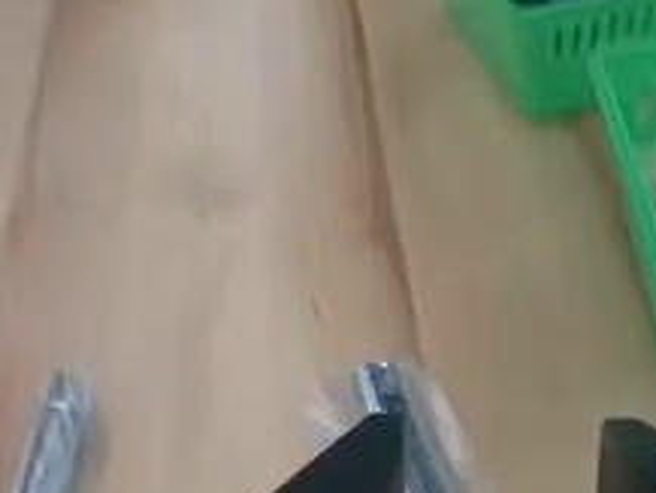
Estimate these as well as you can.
[request] From where this photo was taken, how far away is point <439, 388>?
A) 6 centimetres
B) 10 centimetres
C) 29 centimetres
D) 17 centimetres
[reply] C
[request] Checking: how far is point <297, 437> from my camera right now?
A) 44 centimetres
B) 28 centimetres
C) 68 centimetres
[reply] B
[request] Are the camera and point <28, 328> separated by more than 20 centimetres?
A) Yes
B) No
[reply] A
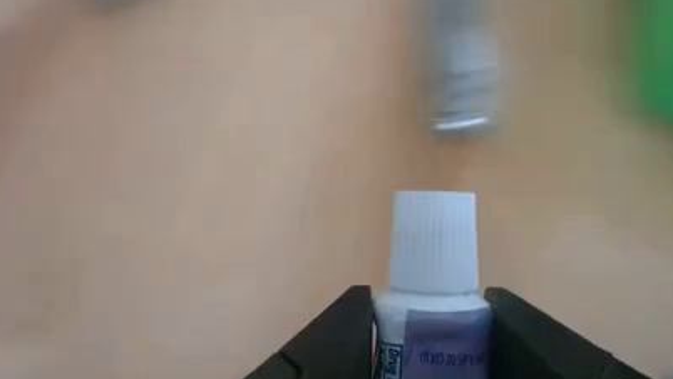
[request] From where this photo was taken, how far away is point <139, 180>?
A) 16 centimetres
B) 8 centimetres
[reply] A
[request] Checking: how far is point <340, 304> from my camera right now?
A) 5 centimetres
B) 9 centimetres
[reply] B
[request] Are the camera and point <605, 329> separated by more than 7.6 centimetres?
A) No
B) Yes
[reply] B
